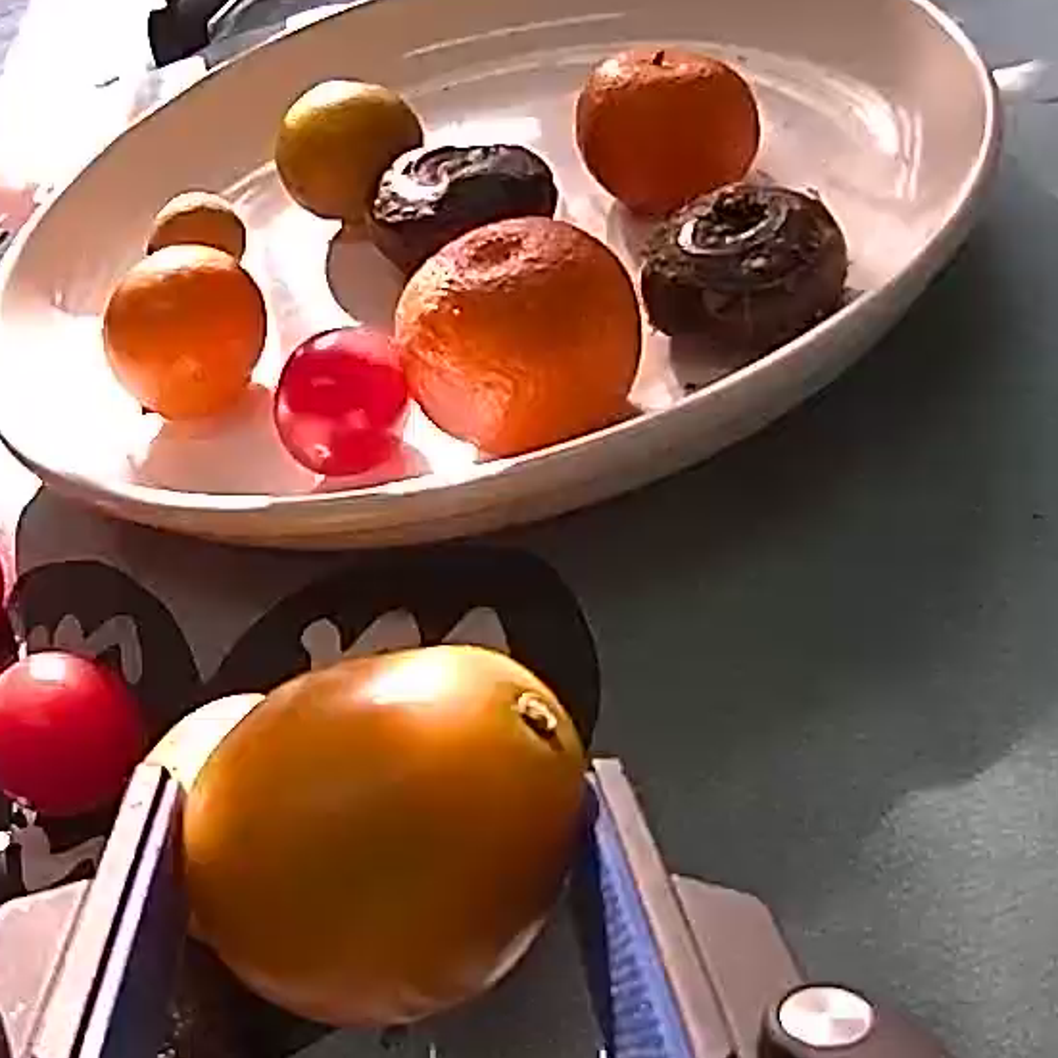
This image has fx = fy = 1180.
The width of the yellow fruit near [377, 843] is 3.8 cm.
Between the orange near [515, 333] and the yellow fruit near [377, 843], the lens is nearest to the yellow fruit.
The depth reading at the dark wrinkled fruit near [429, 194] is 26.9 cm.
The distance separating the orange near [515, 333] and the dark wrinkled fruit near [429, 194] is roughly 7.8 cm.
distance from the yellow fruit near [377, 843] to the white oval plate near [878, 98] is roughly 24.9 cm
